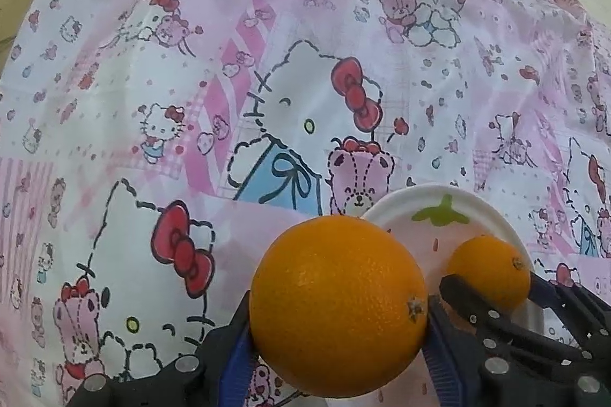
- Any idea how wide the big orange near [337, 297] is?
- approximately 5.5 centimetres
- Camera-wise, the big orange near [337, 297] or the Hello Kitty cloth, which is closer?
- the big orange
